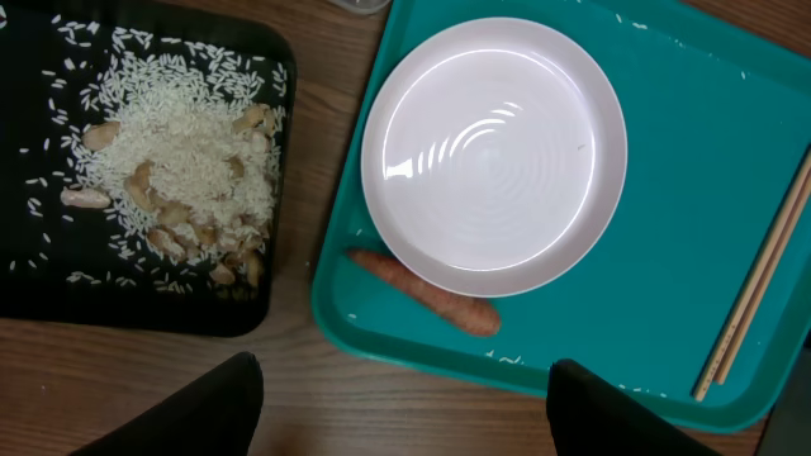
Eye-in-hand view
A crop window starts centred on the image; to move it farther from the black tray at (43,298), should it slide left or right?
Right.
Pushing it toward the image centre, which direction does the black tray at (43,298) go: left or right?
Right.
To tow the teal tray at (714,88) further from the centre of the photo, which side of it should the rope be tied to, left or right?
Right.
